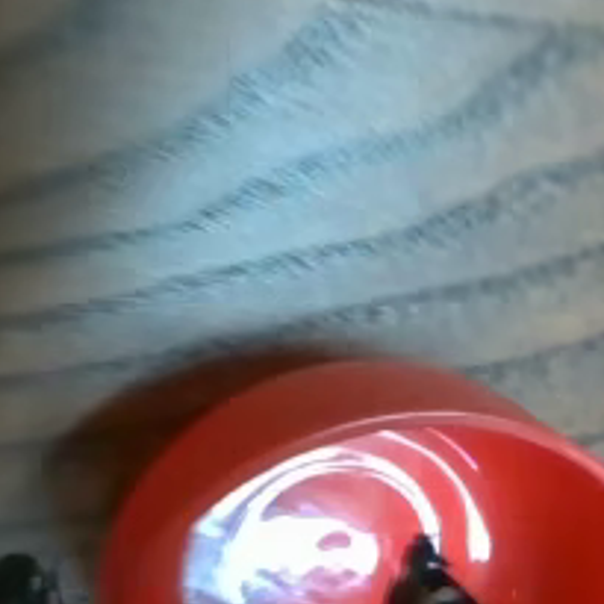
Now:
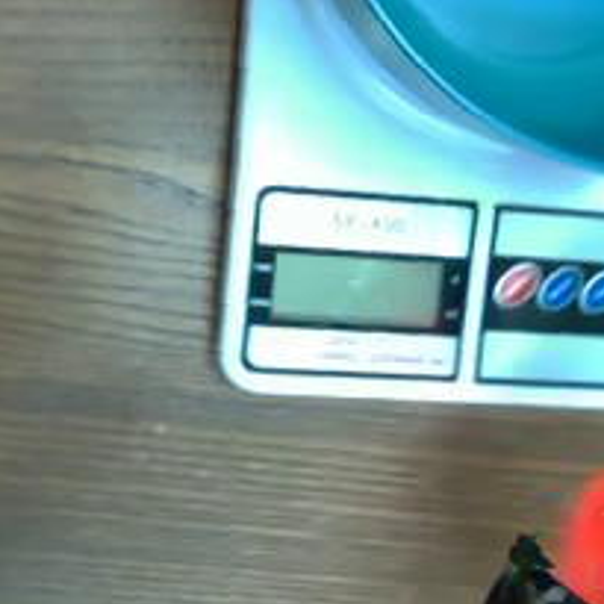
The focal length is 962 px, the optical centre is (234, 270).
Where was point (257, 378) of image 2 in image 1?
out of view
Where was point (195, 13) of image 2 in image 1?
out of view
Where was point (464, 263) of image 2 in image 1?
out of view
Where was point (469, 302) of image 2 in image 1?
out of view
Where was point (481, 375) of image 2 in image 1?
out of view
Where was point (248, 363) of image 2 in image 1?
out of view
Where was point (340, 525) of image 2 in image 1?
out of view
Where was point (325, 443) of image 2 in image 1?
out of view
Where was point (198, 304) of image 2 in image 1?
out of view
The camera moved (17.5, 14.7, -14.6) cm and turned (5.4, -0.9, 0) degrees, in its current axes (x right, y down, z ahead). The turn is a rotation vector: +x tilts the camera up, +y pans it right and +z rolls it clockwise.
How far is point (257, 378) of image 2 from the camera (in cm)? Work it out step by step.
Match in image 1: out of view, so can't triangulate
Depth by eye ≈ 28.6 cm
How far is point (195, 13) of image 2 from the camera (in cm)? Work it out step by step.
Match in image 1: out of view, so can't triangulate
Depth by eye ≈ 29.5 cm
